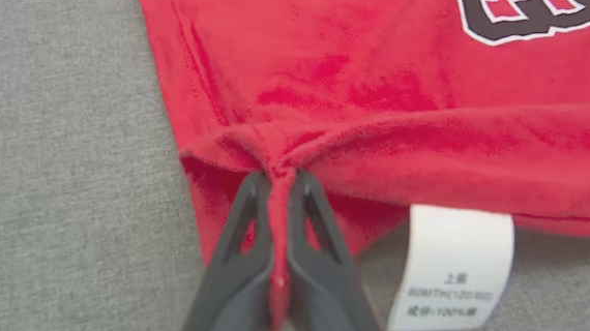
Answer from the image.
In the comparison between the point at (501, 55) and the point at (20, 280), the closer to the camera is the point at (20, 280).
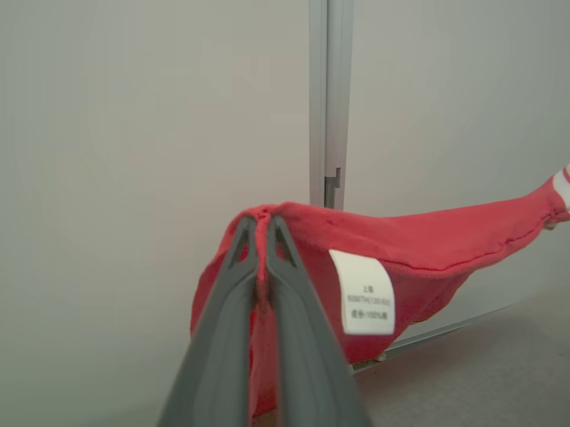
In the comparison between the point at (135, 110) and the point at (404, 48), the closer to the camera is the point at (135, 110).
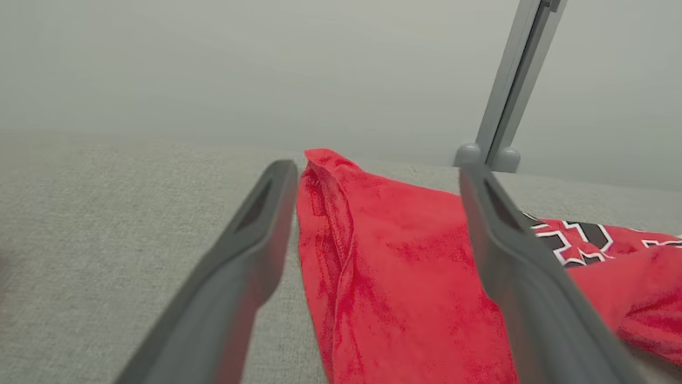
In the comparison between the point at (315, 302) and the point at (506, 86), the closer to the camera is the point at (315, 302).
